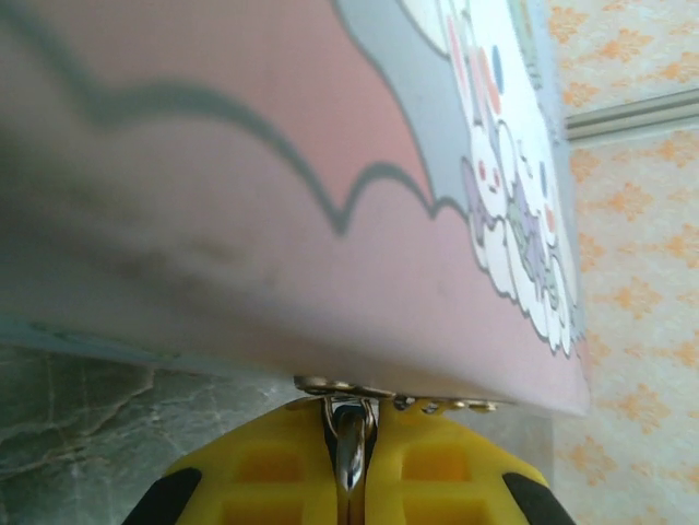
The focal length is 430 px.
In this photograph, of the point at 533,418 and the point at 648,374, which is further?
the point at 648,374

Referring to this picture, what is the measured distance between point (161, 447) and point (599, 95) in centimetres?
71.4

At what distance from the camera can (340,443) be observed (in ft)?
0.227

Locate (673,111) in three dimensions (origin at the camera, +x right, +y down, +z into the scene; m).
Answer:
(0.457, -0.211, 0.590)

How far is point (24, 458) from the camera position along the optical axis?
0.261 ft

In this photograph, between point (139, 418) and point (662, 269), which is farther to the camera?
point (662, 269)

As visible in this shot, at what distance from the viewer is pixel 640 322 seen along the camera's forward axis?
565 mm

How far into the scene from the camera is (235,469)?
6.5 centimetres

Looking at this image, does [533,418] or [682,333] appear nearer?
[533,418]

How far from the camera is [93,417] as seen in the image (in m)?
0.090

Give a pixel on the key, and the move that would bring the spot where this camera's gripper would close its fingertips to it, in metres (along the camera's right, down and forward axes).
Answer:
(347,451), offset (-0.001, -0.005, -0.026)

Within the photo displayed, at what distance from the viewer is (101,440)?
91 mm

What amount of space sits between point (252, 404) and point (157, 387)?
0.032 m

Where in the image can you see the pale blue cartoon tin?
[274,219]

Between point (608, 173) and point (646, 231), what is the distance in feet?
0.341

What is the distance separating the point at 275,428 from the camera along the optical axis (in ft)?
0.252

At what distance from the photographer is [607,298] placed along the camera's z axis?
0.593m

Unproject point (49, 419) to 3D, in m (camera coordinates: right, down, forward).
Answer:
(-0.058, 0.030, 0.083)

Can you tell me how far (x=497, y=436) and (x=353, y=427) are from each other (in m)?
0.302
